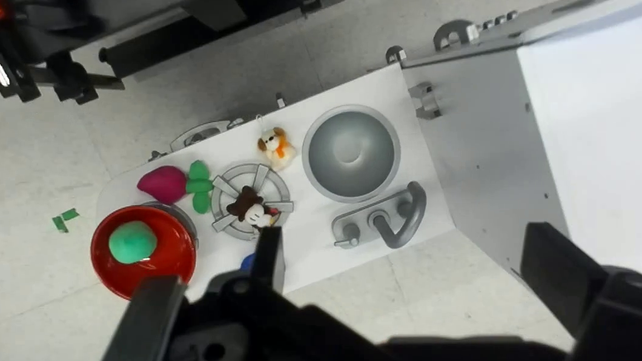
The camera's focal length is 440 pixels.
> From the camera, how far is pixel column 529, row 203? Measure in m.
0.441
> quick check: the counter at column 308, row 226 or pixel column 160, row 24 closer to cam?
counter at column 308, row 226
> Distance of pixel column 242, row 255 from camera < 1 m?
yes
